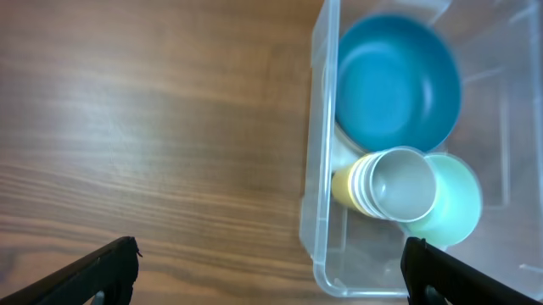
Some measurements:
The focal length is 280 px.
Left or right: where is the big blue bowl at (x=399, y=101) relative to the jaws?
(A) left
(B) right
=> (B)
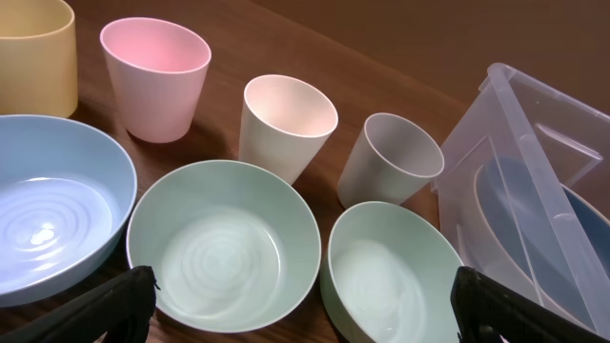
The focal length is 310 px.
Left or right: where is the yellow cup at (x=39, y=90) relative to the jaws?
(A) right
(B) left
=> (B)
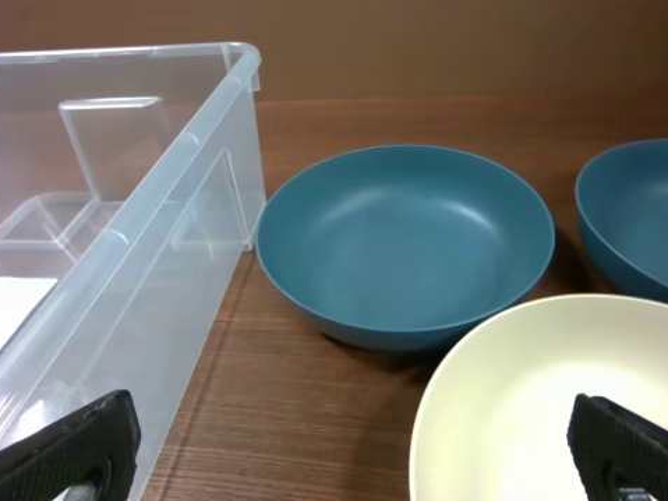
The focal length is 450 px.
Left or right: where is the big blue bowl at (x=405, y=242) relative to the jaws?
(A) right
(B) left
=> (A)
